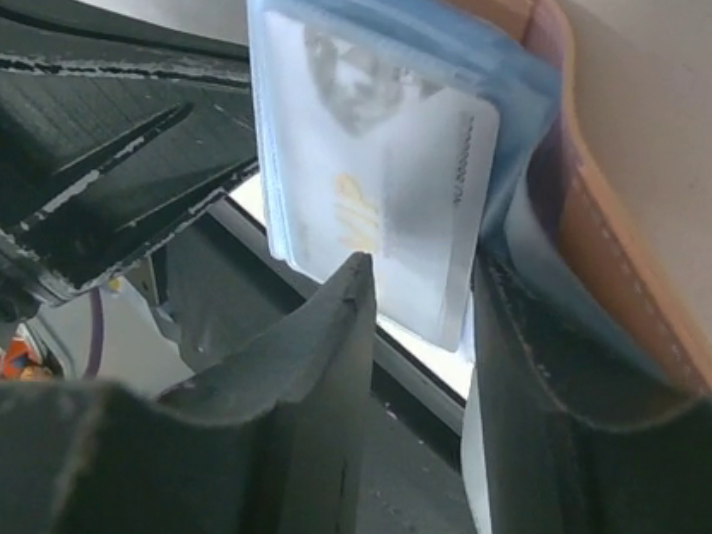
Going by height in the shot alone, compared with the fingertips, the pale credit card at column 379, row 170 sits higher.
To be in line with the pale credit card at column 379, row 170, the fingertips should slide 1.0 cm to the left.
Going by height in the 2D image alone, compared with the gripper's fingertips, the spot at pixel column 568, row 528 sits lower.
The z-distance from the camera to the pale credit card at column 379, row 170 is 14.5 cm.
